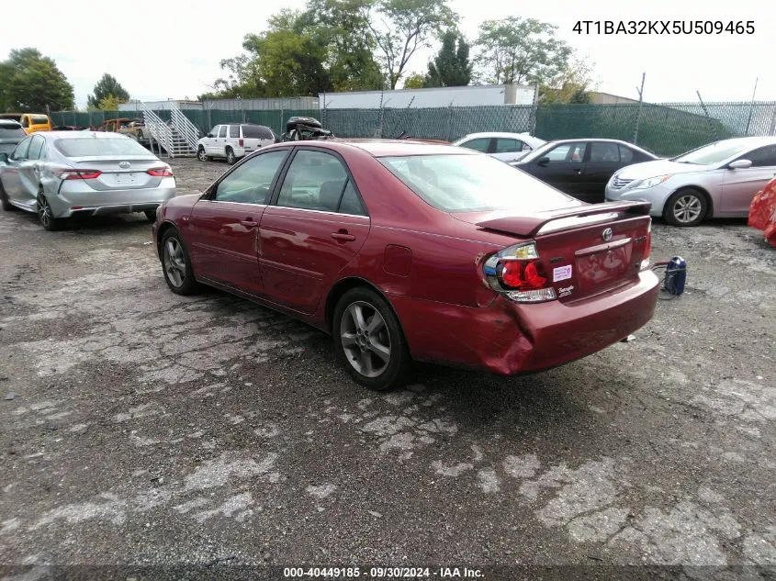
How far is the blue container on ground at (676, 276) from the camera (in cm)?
549.0
